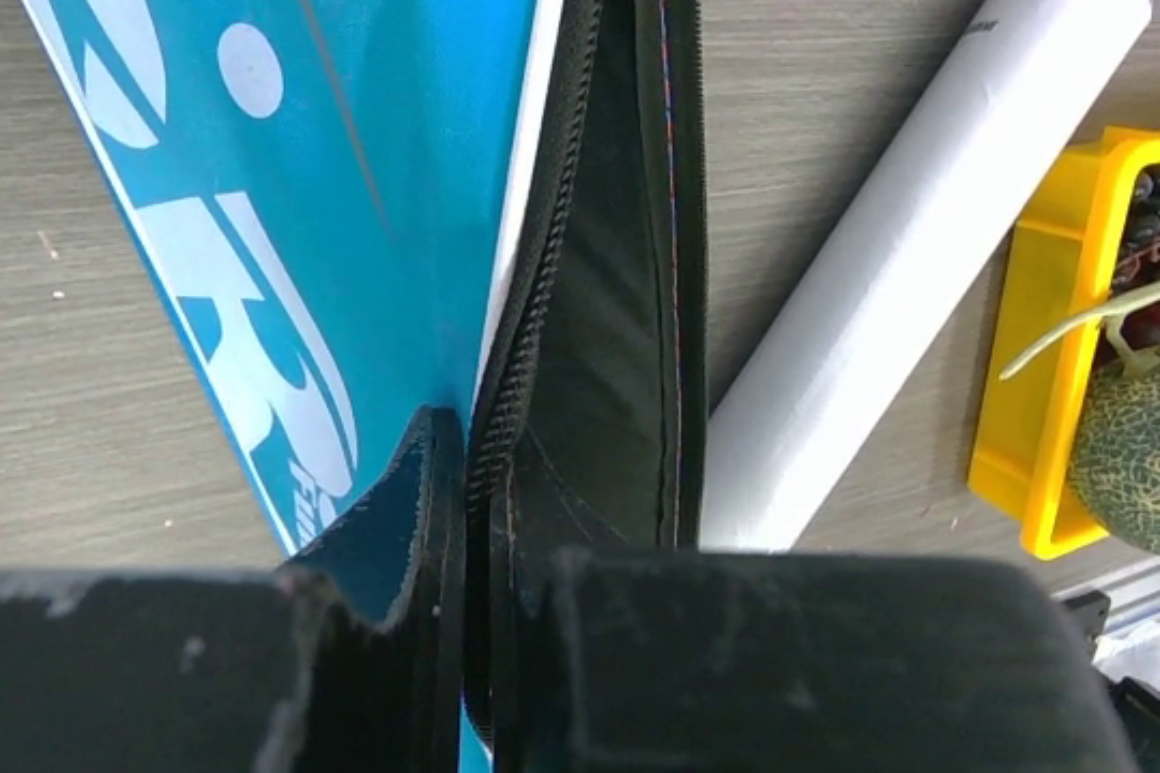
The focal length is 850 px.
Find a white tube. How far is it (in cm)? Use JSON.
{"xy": [1060, 22], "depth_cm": 36.2}
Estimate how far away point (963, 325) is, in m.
0.493
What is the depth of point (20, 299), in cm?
28.7
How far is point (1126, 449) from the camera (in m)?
0.437
